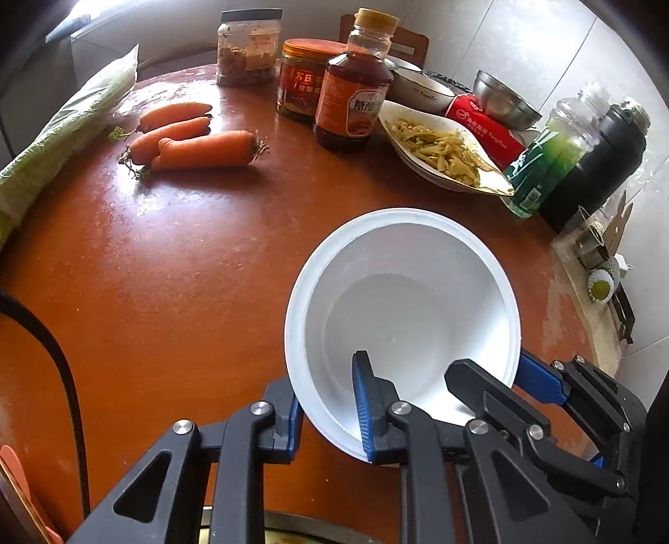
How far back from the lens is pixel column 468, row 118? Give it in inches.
10.7 inches

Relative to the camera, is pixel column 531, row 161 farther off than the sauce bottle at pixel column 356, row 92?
Yes

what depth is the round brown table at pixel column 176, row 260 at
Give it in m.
0.151 metres

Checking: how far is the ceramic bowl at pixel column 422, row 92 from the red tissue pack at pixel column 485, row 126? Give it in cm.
10.8 centimetres

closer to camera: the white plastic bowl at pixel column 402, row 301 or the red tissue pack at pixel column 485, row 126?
The white plastic bowl

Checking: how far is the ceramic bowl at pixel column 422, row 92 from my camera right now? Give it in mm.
286 millimetres

